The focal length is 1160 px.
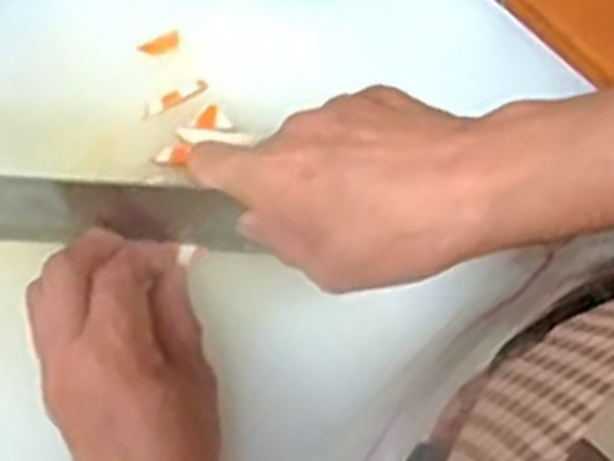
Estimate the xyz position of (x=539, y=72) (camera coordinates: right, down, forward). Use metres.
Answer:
(0.109, -0.075, 0.562)

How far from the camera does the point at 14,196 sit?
19.13 inches

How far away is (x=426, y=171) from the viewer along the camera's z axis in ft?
1.408

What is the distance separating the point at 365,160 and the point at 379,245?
0.111ft

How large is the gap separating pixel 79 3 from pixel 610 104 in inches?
10.59

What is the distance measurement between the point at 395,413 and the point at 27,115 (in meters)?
0.228

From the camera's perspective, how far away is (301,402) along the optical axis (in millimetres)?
547

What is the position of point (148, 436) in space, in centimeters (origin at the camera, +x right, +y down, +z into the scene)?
(-6.5, 8.4, 46.7)

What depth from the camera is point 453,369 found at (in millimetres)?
548

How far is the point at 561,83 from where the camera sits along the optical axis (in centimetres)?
56.3

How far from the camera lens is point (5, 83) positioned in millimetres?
559

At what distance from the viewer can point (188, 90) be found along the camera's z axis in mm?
546

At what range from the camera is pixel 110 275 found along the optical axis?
488 mm

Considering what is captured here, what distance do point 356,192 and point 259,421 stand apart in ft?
0.518

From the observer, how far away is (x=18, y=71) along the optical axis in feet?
1.834

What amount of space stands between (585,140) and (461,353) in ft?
0.552

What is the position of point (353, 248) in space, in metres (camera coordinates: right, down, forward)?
(0.017, 0.007, 0.433)
